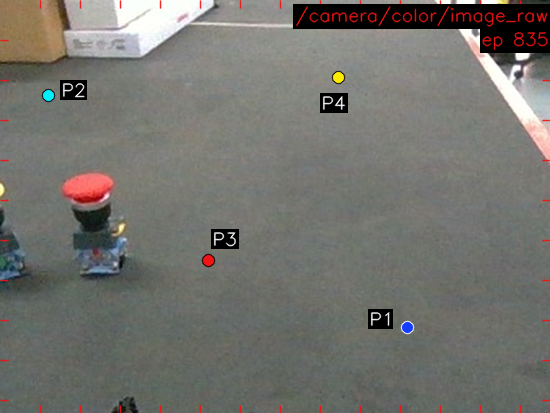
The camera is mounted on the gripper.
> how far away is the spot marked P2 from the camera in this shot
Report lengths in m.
About 1.053 meters.
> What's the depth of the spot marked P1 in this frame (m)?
About 0.477 meters.
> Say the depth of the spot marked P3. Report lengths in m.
About 0.579 meters.
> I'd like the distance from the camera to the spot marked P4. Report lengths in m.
About 1.109 meters.
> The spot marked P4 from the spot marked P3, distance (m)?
About 0.613 meters.
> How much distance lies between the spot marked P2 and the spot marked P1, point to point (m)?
About 0.768 meters.
